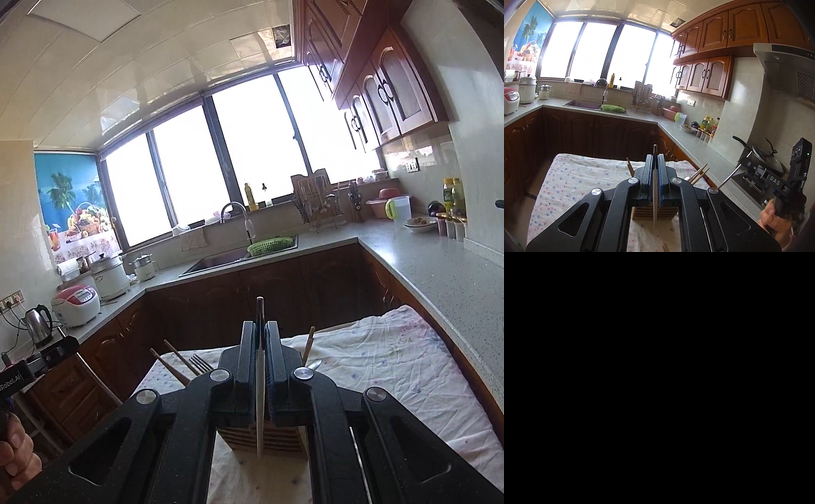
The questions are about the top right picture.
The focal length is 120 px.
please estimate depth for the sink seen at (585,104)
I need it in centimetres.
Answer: 143.1 cm
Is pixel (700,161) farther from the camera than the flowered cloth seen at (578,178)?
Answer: yes
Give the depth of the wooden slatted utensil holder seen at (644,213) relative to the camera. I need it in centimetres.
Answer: 28.9 cm
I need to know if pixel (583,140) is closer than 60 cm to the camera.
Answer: no
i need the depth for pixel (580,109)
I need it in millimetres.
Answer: 1080 mm
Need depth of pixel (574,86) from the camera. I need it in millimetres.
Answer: 1396 mm
